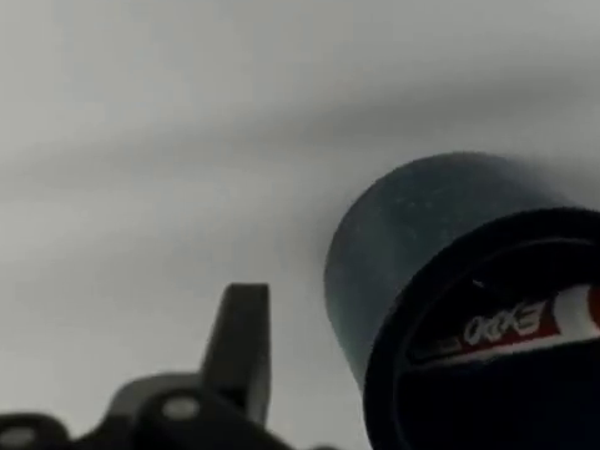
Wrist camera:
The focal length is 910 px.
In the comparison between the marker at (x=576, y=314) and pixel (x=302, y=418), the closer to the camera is the marker at (x=576, y=314).
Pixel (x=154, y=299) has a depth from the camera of 33.3 cm.
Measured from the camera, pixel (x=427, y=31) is 31.9 cm away.
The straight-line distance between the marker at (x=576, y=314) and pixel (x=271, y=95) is 12.7 cm.
